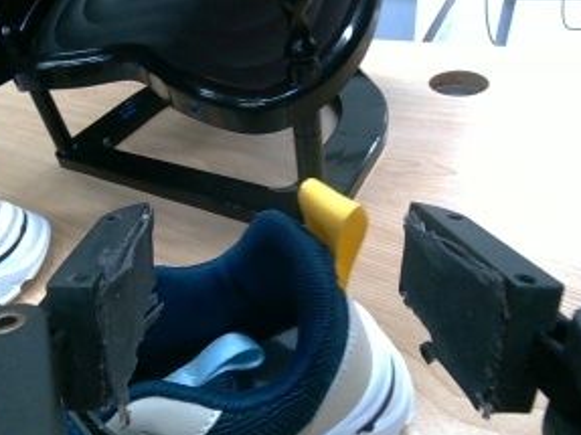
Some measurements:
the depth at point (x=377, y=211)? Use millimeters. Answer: 302 millimeters
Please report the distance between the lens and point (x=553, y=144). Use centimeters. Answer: 33.6 centimeters
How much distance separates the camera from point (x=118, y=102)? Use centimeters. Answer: 46.7 centimeters
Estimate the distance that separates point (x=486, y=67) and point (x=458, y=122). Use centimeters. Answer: 10.1 centimeters
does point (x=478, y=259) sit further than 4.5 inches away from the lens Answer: no
